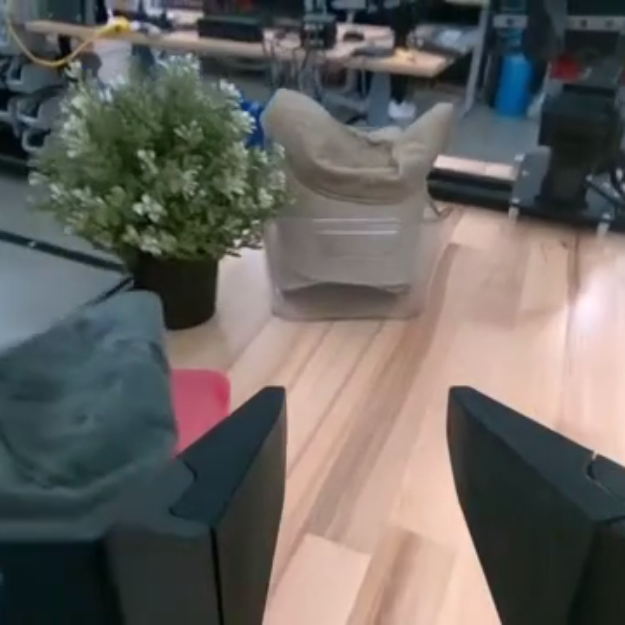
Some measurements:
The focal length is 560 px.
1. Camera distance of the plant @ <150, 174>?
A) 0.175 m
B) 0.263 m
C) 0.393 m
C
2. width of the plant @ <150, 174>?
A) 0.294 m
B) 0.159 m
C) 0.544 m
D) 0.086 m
B
